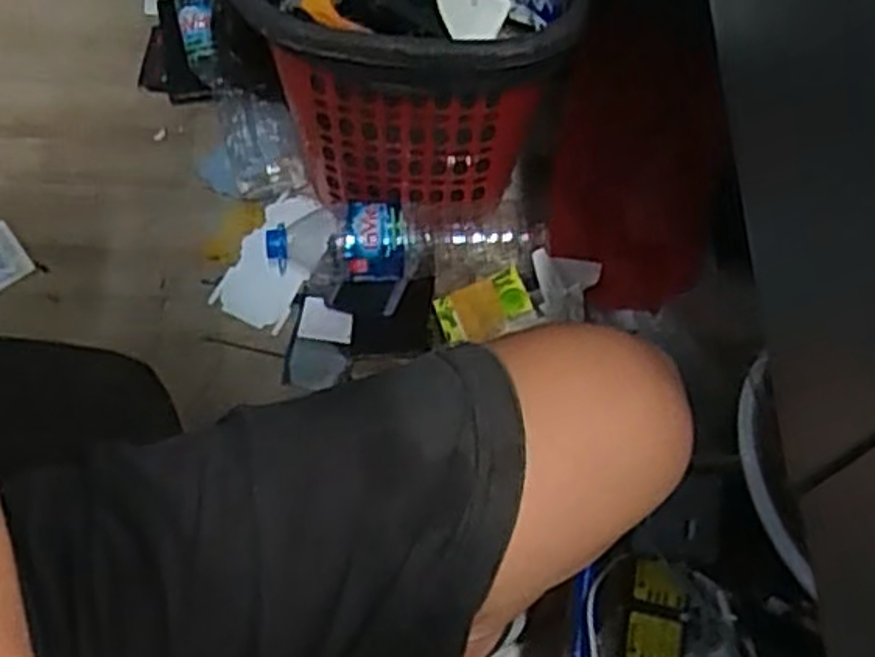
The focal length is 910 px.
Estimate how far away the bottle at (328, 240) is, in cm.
101.2
